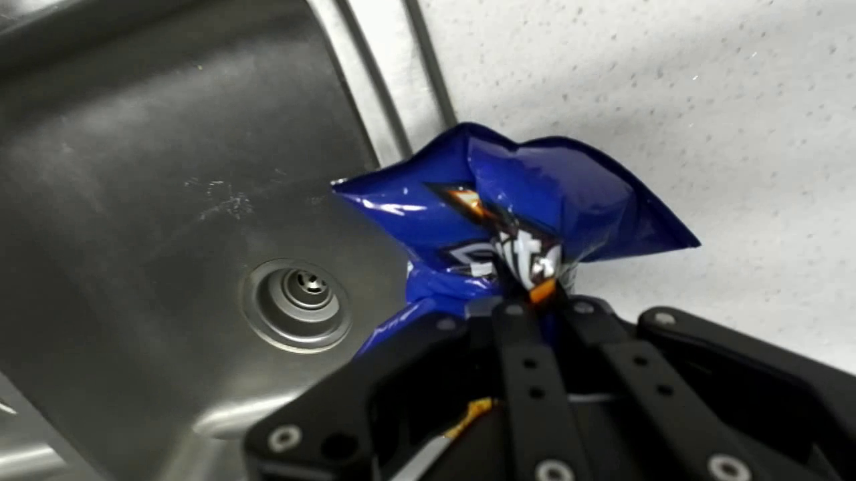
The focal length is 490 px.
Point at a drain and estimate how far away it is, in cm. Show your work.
Position in the image: (292, 301)
Edge pixels: (242, 296), (350, 316)
Span in the image = √((350 - 242)² + (316 - 296)²) = 110 px
Physical span ≈ 11.3 cm
Depth = focal length · physical span / span in the image = 490 · 11.3 / 110 = 50.3 cm
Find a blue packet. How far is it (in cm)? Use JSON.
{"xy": [536, 206], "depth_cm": 13.6}
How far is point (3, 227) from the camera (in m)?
0.42
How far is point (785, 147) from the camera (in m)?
0.26
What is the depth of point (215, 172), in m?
0.43
